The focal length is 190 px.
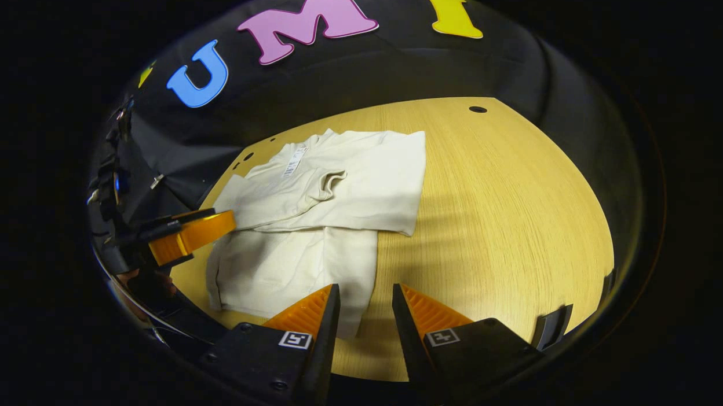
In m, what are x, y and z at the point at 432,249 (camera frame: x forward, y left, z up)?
(0.201, -0.084, -0.062)

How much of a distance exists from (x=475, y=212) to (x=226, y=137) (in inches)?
37.76

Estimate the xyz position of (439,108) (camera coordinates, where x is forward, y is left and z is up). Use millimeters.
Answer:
(444, -228, 316)

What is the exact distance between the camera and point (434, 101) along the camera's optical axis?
0.487m

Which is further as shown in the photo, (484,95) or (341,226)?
(484,95)

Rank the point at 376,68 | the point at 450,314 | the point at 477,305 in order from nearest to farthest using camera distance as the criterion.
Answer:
the point at 450,314
the point at 477,305
the point at 376,68

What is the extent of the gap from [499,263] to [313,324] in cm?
19.9

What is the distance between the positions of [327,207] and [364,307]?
0.166 m

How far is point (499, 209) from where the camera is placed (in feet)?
0.657

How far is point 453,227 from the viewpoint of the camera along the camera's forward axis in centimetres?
21.0

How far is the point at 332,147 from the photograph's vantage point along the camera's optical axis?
0.439 meters

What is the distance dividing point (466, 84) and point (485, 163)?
16.87 inches

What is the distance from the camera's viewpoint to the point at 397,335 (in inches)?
5.62

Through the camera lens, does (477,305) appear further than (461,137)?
No

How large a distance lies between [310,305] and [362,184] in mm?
222

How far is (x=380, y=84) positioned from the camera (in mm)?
479

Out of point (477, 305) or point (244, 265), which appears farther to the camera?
point (244, 265)

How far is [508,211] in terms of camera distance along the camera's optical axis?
19.2 centimetres

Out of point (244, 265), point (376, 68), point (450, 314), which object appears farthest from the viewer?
point (376, 68)

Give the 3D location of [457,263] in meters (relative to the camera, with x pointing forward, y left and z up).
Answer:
(0.178, -0.108, -0.077)

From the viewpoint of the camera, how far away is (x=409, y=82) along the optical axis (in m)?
0.463

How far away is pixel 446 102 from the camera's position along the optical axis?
462mm

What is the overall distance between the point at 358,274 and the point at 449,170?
22.6 centimetres
